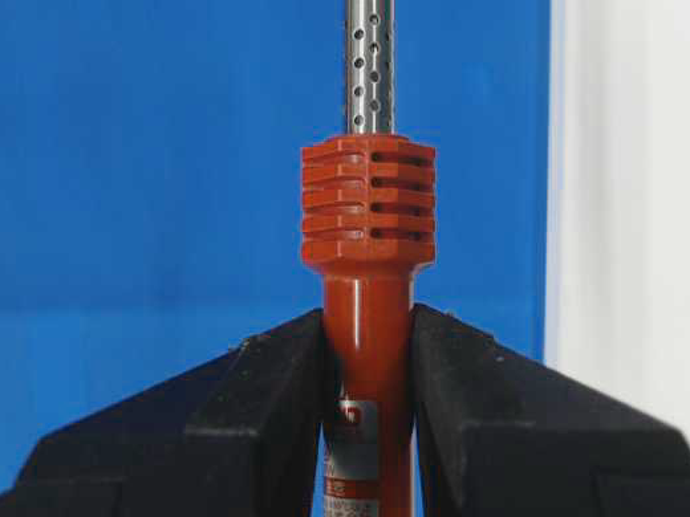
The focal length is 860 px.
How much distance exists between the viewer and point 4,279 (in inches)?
11.64

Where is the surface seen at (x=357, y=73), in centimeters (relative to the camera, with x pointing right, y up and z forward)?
(0.2, 3.3, 15.5)

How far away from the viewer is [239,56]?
0.299 m

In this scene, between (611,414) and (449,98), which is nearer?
(611,414)

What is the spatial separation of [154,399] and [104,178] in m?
0.212

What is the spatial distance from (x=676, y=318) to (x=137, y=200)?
0.681 ft

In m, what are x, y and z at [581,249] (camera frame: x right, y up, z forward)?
(0.089, 0.003, 0.324)

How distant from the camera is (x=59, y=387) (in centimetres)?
30.2

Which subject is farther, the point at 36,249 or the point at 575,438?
the point at 36,249

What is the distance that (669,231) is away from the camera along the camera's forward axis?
327 millimetres

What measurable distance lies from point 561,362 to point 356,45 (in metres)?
0.207

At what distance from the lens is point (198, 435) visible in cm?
8.4

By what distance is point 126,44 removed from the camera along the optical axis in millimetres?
293

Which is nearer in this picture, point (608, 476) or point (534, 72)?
point (608, 476)

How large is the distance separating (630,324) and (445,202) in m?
0.088

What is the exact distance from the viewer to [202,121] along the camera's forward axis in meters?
0.300

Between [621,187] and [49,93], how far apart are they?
0.677 feet

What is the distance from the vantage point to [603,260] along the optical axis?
0.325 meters

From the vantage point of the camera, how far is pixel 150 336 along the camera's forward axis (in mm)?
305

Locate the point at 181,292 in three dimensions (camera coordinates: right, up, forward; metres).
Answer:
(-0.058, -0.012, 0.305)

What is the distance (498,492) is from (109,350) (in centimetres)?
24.8
